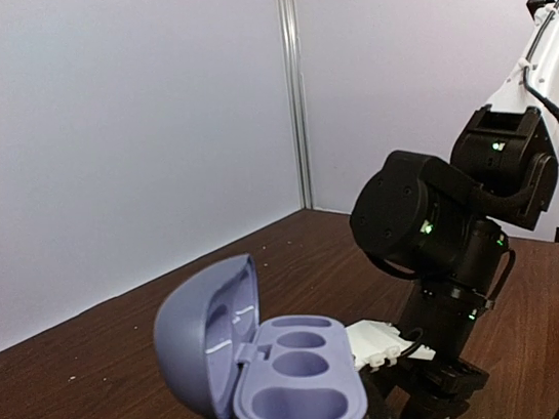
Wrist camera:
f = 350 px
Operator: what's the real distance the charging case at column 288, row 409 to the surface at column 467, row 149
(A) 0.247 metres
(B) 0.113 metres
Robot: A
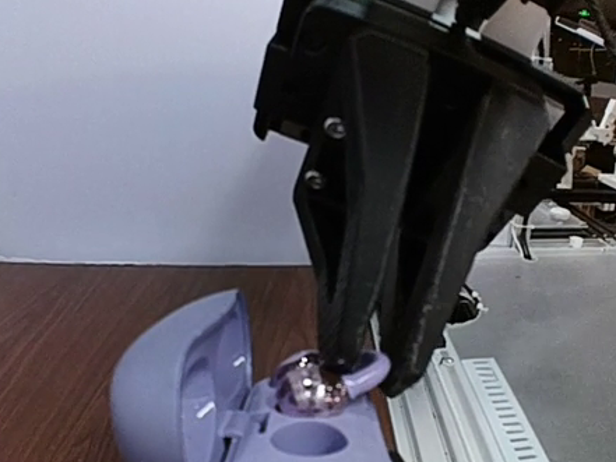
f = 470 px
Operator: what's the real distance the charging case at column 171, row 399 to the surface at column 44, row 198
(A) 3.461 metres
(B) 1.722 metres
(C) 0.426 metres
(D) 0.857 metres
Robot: D
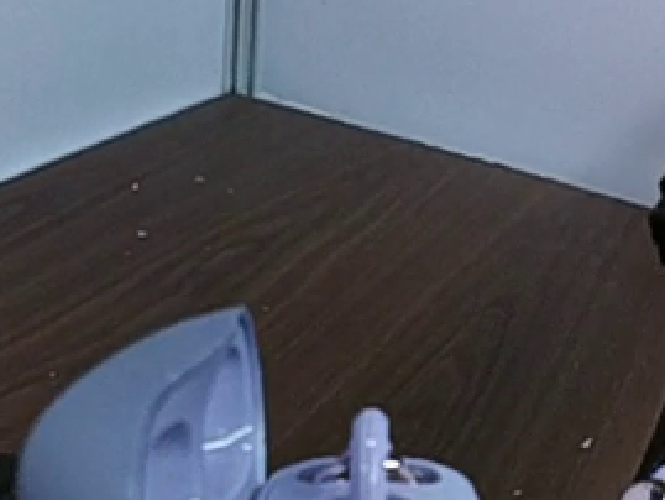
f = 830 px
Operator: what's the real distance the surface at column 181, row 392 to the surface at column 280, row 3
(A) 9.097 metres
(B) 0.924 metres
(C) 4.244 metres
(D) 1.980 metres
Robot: B
